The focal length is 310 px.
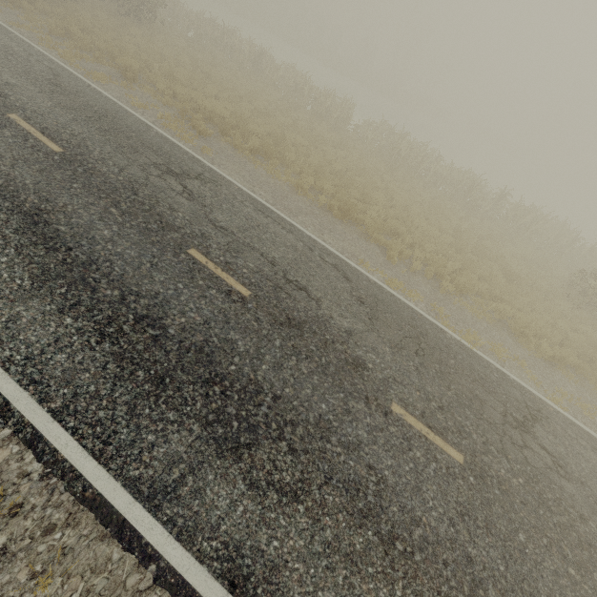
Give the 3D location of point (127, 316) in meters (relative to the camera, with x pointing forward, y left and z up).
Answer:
(4.94, 2.77, -0.28)

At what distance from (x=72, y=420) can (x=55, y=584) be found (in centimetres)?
157

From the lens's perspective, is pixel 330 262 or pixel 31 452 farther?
pixel 330 262

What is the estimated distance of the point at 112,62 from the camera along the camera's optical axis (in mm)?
12957

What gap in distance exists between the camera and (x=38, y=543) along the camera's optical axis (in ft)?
10.2

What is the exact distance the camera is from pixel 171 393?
4.39 metres

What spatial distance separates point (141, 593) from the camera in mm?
3126

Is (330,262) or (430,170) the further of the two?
(430,170)

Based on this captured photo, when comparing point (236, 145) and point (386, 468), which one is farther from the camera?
point (236, 145)

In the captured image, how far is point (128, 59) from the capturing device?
1206 cm

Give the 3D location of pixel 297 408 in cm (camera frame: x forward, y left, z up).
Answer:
(492, 2, -177)

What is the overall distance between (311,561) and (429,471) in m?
2.44

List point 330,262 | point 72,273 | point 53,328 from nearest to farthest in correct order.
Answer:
point 53,328 → point 72,273 → point 330,262

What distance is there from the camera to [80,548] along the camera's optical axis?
318 centimetres

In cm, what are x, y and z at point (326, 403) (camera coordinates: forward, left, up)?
(518, -48, -179)

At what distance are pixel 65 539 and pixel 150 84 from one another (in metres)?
15.7

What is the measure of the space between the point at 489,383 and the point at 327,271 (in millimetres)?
4755

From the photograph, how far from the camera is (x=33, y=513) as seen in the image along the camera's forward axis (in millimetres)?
3226

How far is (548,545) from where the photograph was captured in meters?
4.92

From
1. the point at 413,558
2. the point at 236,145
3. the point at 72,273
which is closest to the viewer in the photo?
the point at 413,558

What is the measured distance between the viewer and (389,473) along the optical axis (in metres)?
4.76

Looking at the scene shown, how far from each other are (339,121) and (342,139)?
2406mm
